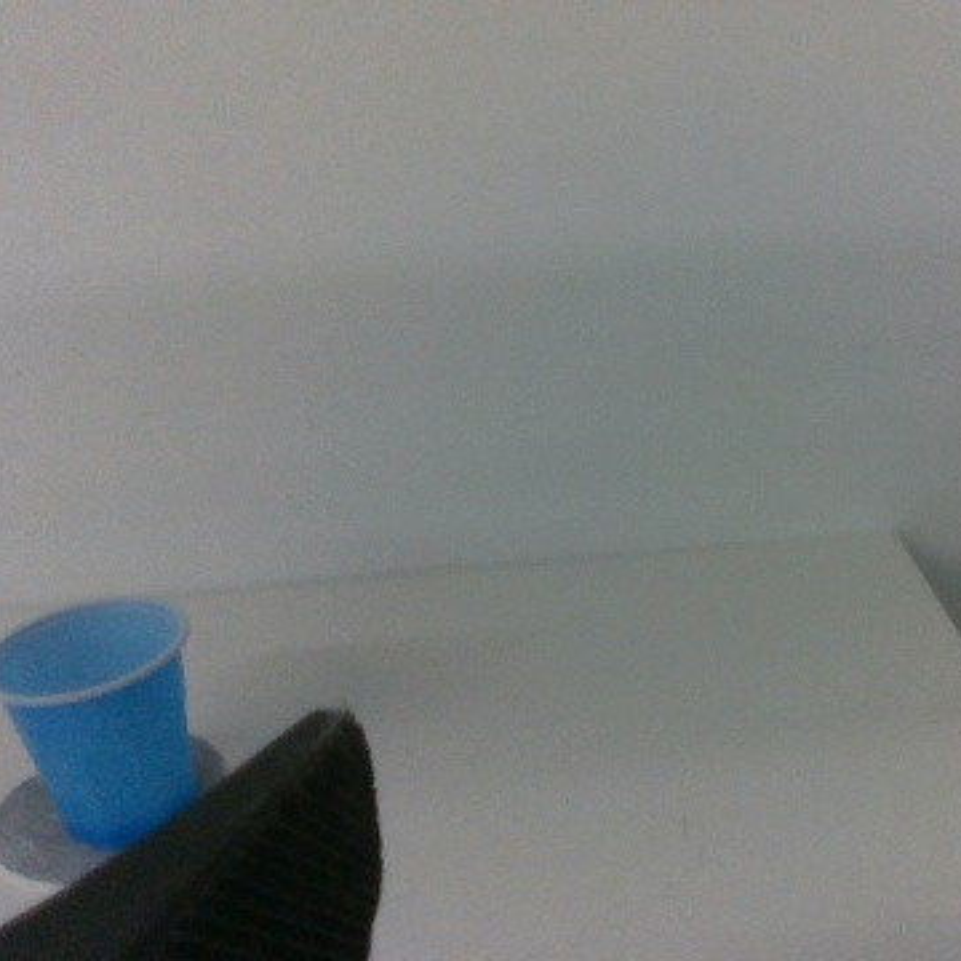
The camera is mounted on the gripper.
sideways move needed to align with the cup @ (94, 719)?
21 centimeters to the left
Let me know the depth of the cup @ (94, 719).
43 centimeters
